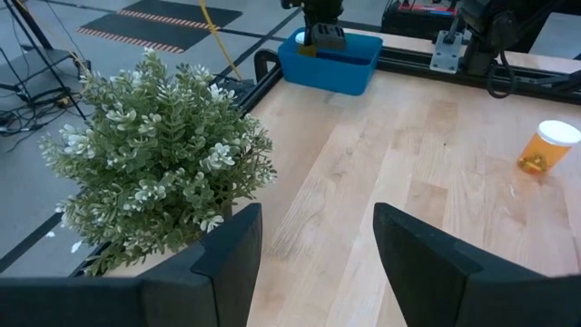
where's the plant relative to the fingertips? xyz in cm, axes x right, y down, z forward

-10.9, -2.5, 11.7

